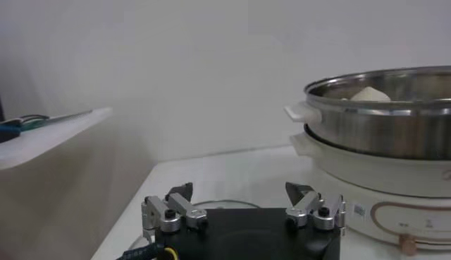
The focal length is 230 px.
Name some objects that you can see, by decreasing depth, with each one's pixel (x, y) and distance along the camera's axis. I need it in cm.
- white electric cooker: [406, 203], 30.1 cm
- stainless steel steamer pot: [416, 123], 26.5 cm

